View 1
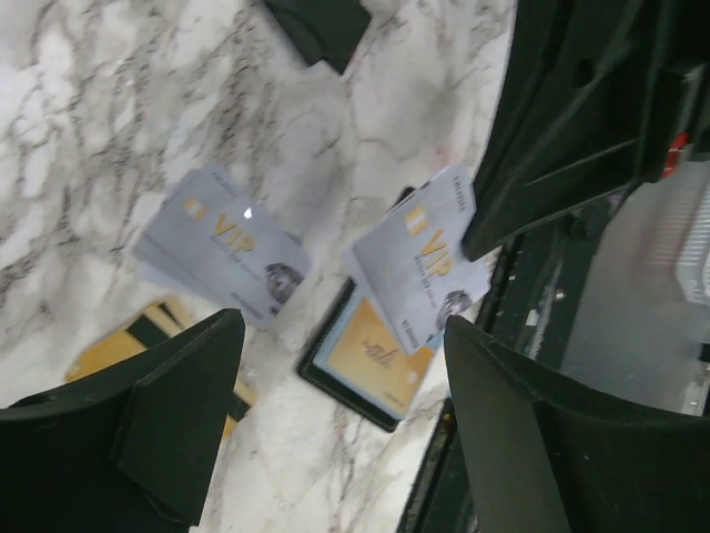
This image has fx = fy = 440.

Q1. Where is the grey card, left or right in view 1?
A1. left

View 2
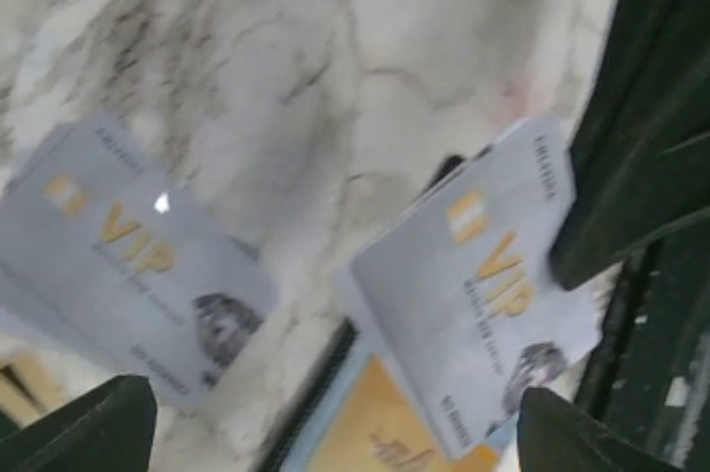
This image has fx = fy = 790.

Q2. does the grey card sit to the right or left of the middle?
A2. left

